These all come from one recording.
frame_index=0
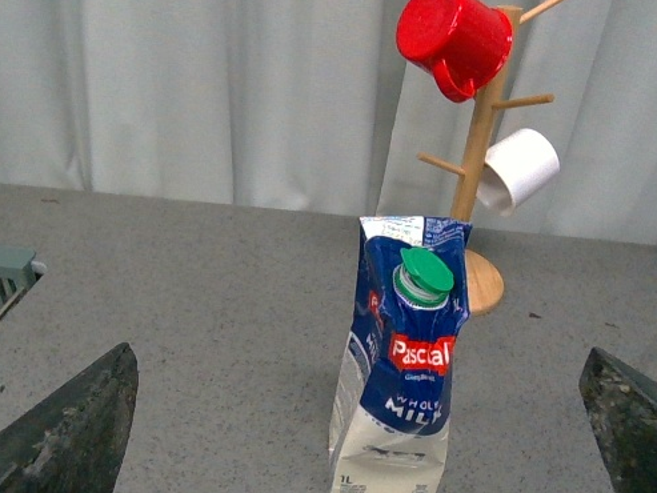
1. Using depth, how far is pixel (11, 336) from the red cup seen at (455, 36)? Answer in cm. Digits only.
47.4
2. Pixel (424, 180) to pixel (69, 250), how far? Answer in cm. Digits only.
44.6
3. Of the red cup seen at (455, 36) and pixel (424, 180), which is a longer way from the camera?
pixel (424, 180)
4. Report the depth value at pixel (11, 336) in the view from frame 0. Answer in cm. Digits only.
48.8
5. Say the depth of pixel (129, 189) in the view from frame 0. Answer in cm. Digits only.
74.0
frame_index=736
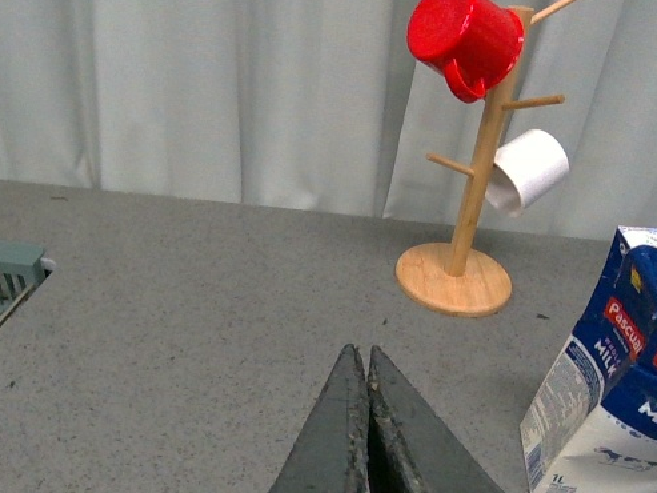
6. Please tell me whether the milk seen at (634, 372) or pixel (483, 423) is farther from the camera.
pixel (483, 423)
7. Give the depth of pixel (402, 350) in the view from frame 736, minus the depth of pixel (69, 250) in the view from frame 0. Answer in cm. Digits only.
-10.2
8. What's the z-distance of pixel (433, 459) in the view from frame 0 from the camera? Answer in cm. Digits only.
34.0
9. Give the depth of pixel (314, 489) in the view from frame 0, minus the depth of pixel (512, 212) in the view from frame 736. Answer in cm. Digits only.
-19.5
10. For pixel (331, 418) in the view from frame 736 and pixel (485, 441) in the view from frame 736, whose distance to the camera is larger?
pixel (485, 441) in the view from frame 736
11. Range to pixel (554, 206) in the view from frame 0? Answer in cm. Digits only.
72.7
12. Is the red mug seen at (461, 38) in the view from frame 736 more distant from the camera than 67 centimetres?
no
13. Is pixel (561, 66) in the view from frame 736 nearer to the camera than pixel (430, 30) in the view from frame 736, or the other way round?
pixel (430, 30) in the view from frame 736
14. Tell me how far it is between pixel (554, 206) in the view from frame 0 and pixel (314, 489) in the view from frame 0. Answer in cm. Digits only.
52.0
